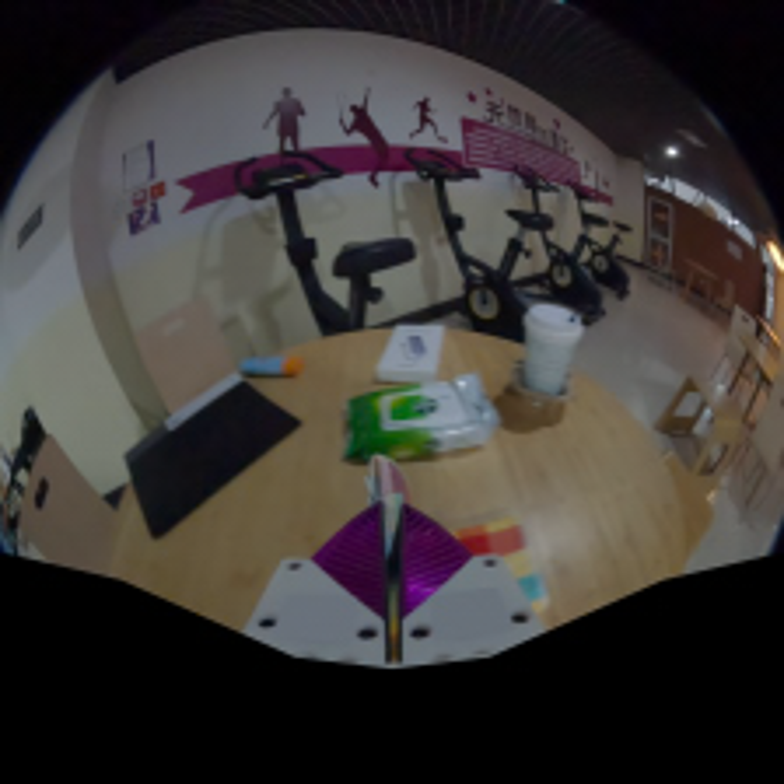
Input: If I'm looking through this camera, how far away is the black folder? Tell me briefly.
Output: Somewhere near 39 cm.
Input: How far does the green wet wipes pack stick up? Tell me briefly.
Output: I'd say 5 cm.
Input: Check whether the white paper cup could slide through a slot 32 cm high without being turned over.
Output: yes
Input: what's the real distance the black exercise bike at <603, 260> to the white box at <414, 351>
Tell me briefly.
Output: It comes to 412 cm.
